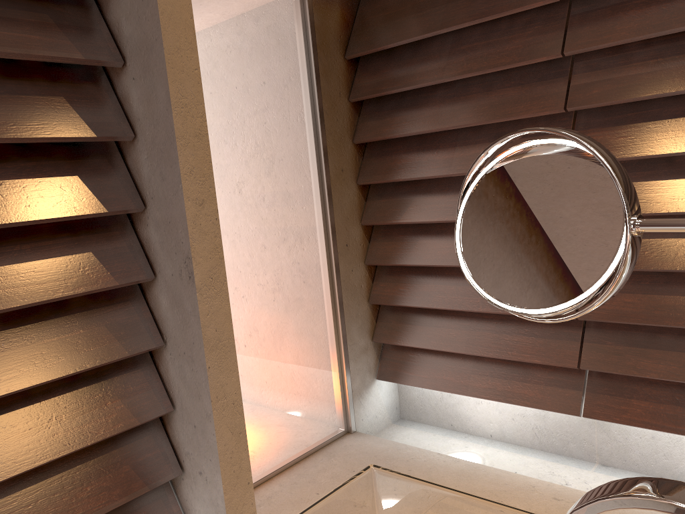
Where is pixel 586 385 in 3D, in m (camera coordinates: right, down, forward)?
(0.93, 0.49, 2.26)

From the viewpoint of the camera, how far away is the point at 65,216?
1.43 meters

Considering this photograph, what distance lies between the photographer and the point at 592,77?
206 cm

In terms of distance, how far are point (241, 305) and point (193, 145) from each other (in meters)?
0.93

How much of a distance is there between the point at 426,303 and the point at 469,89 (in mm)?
921

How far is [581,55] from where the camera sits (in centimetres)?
212

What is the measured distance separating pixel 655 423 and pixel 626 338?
0.99 feet

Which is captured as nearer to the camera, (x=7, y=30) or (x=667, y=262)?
(x=7, y=30)

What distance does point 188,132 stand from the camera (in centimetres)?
149

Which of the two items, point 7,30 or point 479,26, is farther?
point 479,26

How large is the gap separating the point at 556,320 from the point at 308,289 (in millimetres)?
2053

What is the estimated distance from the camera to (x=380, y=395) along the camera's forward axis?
2920 mm

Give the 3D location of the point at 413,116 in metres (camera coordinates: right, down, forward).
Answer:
(0.30, -0.60, 2.55)

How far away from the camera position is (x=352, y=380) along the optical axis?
276cm

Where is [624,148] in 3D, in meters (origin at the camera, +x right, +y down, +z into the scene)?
(0.95, -0.36, 2.00)

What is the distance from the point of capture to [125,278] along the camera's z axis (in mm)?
1558

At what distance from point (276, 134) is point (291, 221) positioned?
36 centimetres

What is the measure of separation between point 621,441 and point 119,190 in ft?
6.75

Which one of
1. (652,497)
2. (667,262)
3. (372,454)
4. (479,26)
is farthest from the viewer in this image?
(372,454)

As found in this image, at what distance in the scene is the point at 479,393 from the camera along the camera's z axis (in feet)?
8.26

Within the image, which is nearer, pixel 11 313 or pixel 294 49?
pixel 11 313

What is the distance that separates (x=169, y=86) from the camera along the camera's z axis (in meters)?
1.45

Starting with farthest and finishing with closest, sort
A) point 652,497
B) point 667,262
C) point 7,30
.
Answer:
point 667,262, point 7,30, point 652,497
